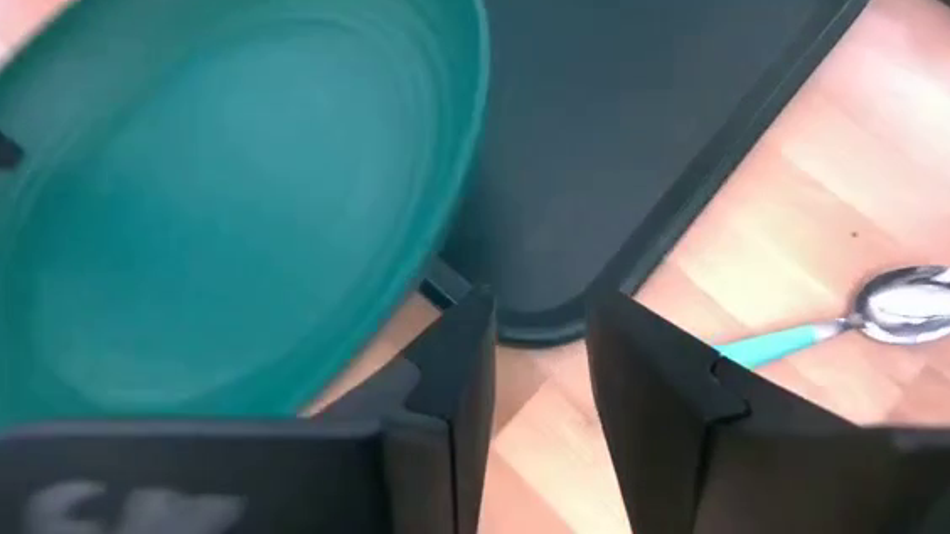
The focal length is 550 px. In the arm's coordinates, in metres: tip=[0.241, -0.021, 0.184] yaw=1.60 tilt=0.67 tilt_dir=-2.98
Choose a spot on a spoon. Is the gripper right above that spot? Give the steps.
Spoon: pixel (890, 314)
Spot straight below the gripper: (541, 371)
Offset right in the image ≈ 0.183 m
Offset up in the image ≈ 0.027 m
Image right, in the arm's axes = (cos(yaw), sin(yaw)) = (cos(1.60), sin(1.60)) = (-0.029, 1.000)
Image up, in the arm's axes = (-sin(yaw), cos(yaw)) = (-1.000, -0.029)
Move = offset right * image right + offset up * image up = 0.183 * (-0.029, 1.000) + 0.027 * (-1.000, -0.029) = (-0.032, 0.182) m
Goal = tip + move = (0.241, -0.021) + (-0.032, 0.182) = (0.209, 0.161) m
Distance to move = sqrt((-0.032)^2 + 0.182^2) = 0.185 m
Lined up (within 0.02 m)? 0.185 >= 0.02, so no
